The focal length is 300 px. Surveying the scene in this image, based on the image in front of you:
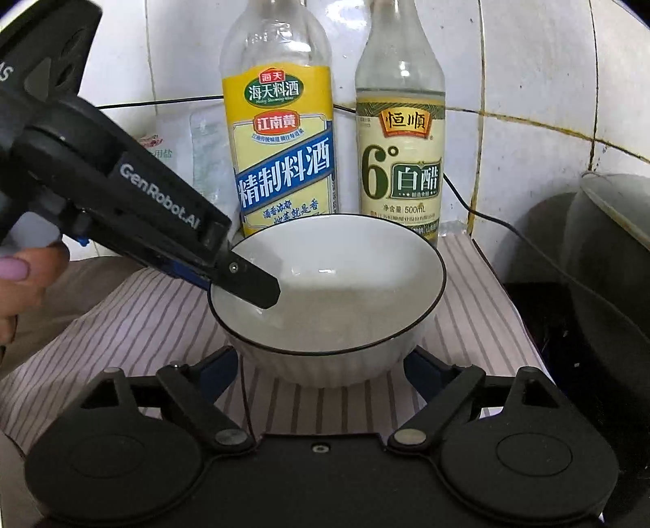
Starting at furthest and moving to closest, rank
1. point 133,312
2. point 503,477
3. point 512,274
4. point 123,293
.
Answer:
1. point 512,274
2. point 123,293
3. point 133,312
4. point 503,477

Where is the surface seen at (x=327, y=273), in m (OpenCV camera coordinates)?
(0.004, -0.005, 0.186)

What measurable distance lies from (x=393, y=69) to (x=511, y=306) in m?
0.19

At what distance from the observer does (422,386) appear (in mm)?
111

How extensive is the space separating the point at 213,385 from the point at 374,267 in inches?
4.41

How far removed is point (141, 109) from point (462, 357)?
345mm

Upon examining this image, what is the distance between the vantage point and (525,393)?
72mm

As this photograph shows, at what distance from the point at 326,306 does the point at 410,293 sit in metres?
0.05

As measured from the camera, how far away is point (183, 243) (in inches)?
3.51

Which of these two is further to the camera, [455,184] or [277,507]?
[455,184]

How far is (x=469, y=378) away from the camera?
81 millimetres

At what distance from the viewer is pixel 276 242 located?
17.8 centimetres

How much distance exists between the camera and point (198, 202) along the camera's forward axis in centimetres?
9.0

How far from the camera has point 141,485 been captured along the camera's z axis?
3.7 cm

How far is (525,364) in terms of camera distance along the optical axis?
0.15 m

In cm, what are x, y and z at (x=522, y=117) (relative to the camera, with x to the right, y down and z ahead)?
(19.0, -15.4, 20.6)

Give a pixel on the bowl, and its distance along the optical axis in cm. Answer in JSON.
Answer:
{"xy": [325, 297], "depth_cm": 18.1}

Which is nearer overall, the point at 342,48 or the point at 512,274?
the point at 342,48
